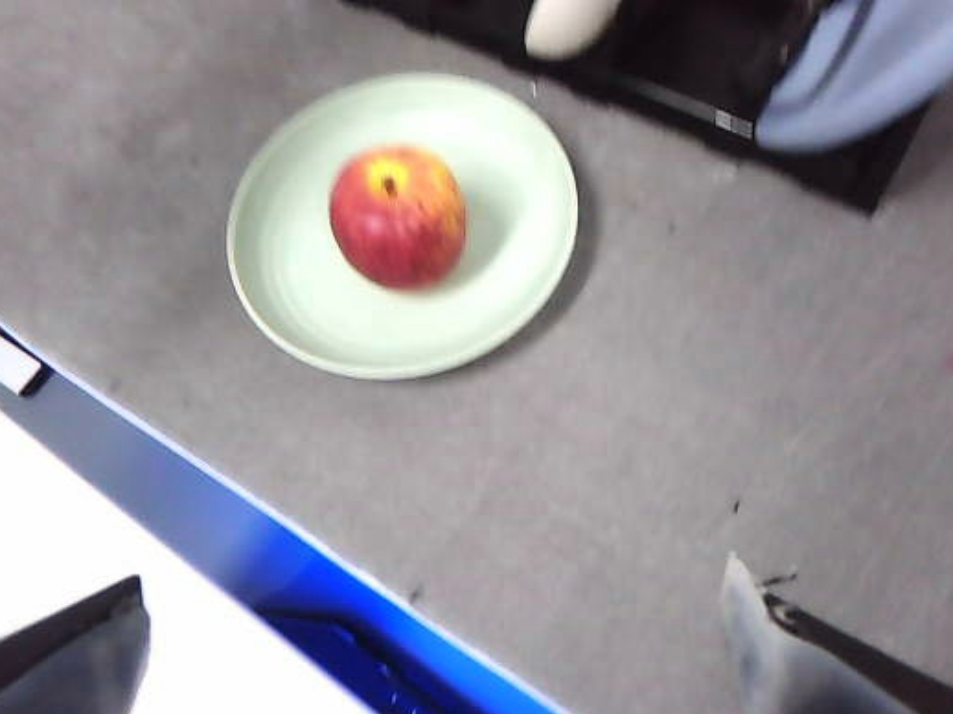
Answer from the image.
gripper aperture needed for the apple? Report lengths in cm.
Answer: 6.9 cm.
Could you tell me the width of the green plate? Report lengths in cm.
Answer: 20.0 cm.
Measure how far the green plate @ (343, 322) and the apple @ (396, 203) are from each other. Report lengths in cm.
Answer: 8.3 cm.
